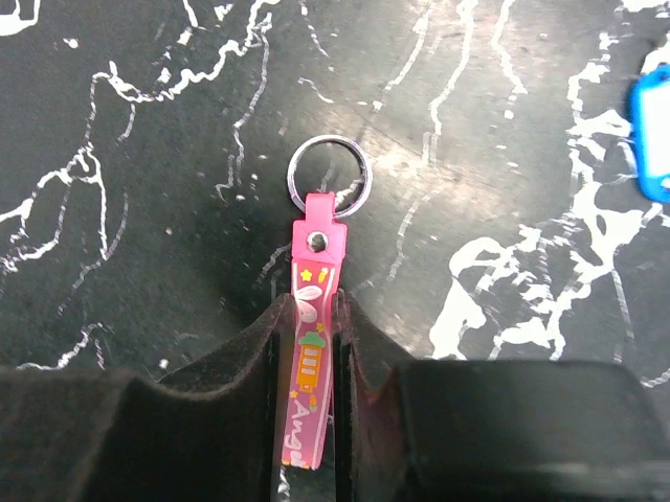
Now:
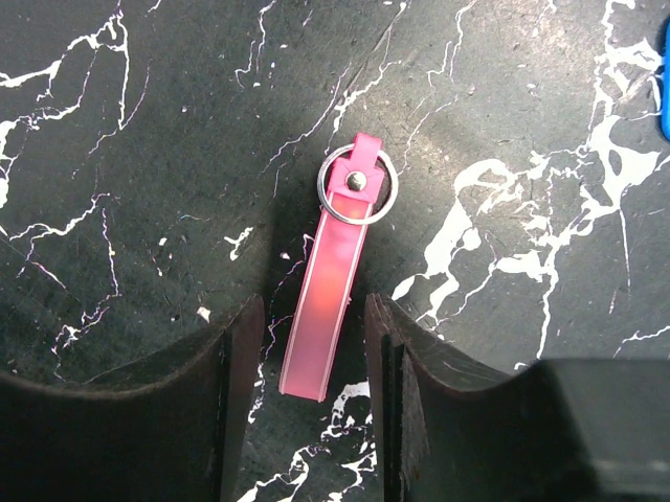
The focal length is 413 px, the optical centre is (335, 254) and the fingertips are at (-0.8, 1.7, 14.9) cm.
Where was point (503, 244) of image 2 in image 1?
[506, 316]
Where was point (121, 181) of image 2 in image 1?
[112, 310]
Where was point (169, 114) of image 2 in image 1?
[153, 238]
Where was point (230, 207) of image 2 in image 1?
[230, 320]
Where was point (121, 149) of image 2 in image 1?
[108, 278]
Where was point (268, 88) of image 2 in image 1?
[253, 199]
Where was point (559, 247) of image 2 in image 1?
[562, 312]
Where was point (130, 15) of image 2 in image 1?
[100, 145]
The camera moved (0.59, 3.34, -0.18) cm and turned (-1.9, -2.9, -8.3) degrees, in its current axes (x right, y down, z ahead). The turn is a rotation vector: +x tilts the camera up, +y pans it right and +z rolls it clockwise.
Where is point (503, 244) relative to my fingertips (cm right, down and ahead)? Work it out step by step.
Same point in image 1: (506, 316)
Lens distortion: small
Without the rotation = (506, 316) rotated by (1.9, 2.9, 8.3) degrees = (520, 329)
Disparity in y = 329 - 244 = 85 px
Pixels from centre = 329 - 254 = 75 px
Depth = (focal length * move down - pixels from centre * move ahead) / disparity = (413 * 3.34 - 75 * (-0.18)) / 85 = (1379.42 - (-13.5)) / 85 = 1392.92 / 85 = 16.4 cm
Right of the camera = (x - centre x) * depth / focal length = (503 - 335) * 16.4 / 413 = 6.7 cm
Down from the camera = (y - centre y) * depth / focal length = (244 - 254) * 16.4 / 413 = -0.4 cm
From the fingertips = (right, down, depth) - fingertips = (6.7, -0.4, 16.4) - (-0.8, 1.7, 14.9) = (7.5, -2.1, 1.5) cm
Would closing now pinch that exact spot? no
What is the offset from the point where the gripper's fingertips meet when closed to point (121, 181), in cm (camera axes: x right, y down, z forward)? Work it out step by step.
Same point in image 1: (112, 310)
Lens distortion: small
Without the rotation = (112, 310) rotated by (1.9, 2.9, 8.3) degrees = (134, 265)
Disparity in y = 265 - 181 = 84 px
Pixels from centre = 265 - 254 = 11 px
Depth = (focal length * move down - pixels from centre * move ahead) / disparity = (413 * 3.34 - 11 * (-0.18)) / 84 = (1379.42 - (-1.98)) / 84 = 1381.4 / 84 = 16.4 cm
Right of the camera = (x - centre x) * depth / focal length = (121 - 335) * 16.4 / 413 = -8.5 cm
Down from the camera = (y - centre y) * depth / focal length = (181 - 254) * 16.4 / 413 = -2.9 cm
From the fingertips = (right, down, depth) - fingertips = (-8.5, -2.9, 16.4) - (-0.8, 1.7, 14.9) = (-7.7, -4.6, 1.5) cm
Would closing now pinch that exact spot? no
